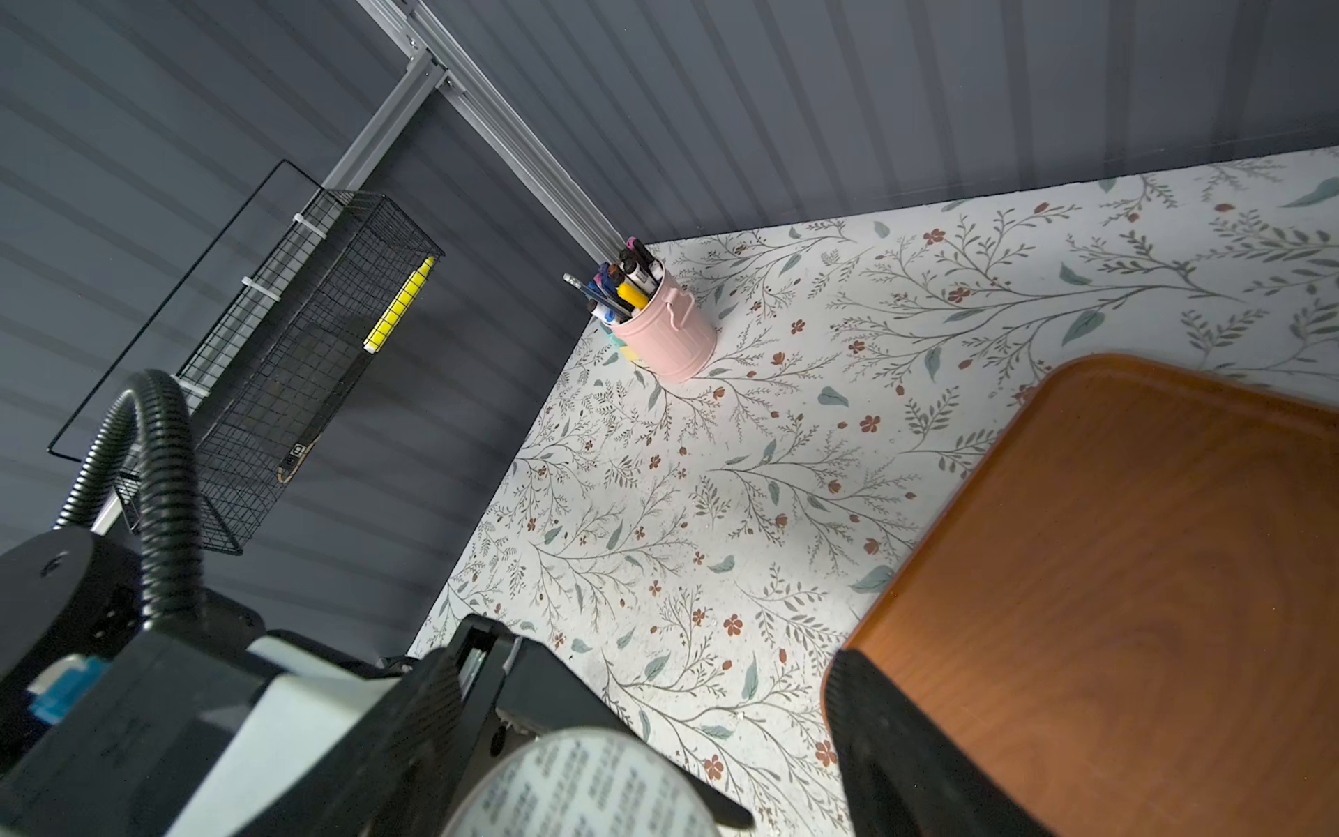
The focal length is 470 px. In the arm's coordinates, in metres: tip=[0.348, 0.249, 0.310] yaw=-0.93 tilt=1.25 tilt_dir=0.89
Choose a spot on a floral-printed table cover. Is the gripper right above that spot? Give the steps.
Floral-printed table cover: pixel (708, 515)
Going straight down, the gripper lands at: (942, 785)
Error right in the picture ≈ -0.140 m
Error up in the picture ≈ 0.205 m
Picture right, in the arm's axes = (cos(yaw), sin(yaw)) = (cos(-0.93), sin(-0.93)) = (0.598, -0.802)
Picture up, in the arm's axes = (-sin(yaw), cos(yaw)) = (0.802, 0.598)
Move = error right × picture right + error up × picture up = -0.140 × (0.598, -0.802) + 0.205 × (0.802, 0.598) = (0.081, 0.235) m
Goal = tip + move = (0.348, 0.249) + (0.081, 0.235) = (0.429, 0.484) m
Distance to move = √(0.081² + 0.235²) = 0.249 m
Lined up (within 0.02 m)? 0.249 ≥ 0.02, so no
